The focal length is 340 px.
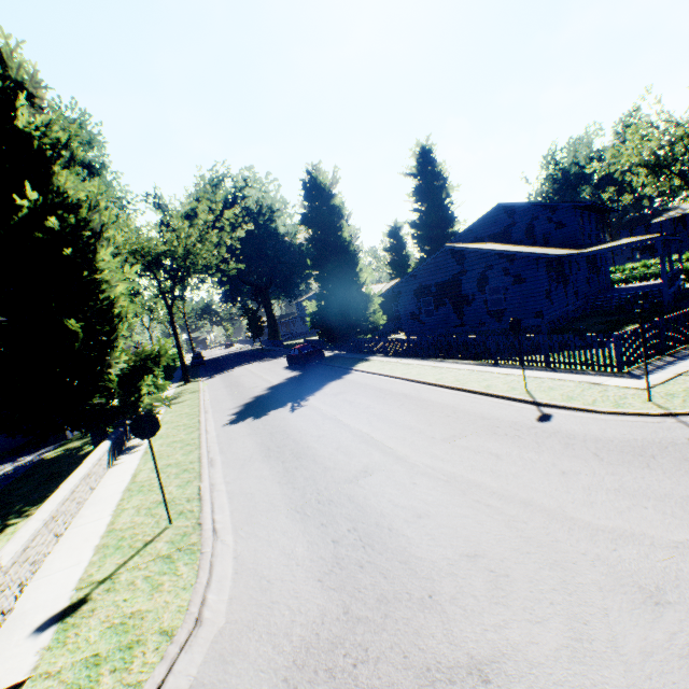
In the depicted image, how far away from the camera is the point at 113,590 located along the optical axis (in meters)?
5.33

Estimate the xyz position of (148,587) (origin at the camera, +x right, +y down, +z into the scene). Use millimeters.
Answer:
(-2990, 3694, 5242)

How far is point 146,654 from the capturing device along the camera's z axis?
4.09m

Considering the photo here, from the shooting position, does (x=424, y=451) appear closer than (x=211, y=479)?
Yes

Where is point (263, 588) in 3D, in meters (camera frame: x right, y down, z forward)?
(-1.15, 3.45, 4.87)

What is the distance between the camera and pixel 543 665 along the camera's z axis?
3.22m

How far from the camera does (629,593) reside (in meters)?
3.74

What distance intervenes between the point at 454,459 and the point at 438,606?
376 centimetres

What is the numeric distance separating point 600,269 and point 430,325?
18.0 meters

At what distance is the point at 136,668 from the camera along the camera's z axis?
393 centimetres

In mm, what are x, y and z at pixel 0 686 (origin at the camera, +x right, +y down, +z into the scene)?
(-4041, 4015, 4047)

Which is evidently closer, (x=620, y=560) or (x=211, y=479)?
(x=620, y=560)

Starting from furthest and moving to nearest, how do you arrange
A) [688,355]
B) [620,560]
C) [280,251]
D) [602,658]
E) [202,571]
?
[280,251] → [688,355] → [202,571] → [620,560] → [602,658]

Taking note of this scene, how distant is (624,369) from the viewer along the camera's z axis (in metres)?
11.0

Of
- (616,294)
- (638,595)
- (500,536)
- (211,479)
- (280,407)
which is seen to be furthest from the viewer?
(616,294)

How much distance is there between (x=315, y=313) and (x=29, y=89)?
19.6 meters

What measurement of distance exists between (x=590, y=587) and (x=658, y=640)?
683 mm

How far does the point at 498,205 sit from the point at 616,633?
31765 mm

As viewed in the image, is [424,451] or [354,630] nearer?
[354,630]

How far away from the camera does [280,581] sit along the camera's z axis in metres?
4.93

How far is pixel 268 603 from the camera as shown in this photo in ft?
15.0

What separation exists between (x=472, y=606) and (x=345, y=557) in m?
1.90

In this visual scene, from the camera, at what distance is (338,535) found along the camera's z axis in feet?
18.7
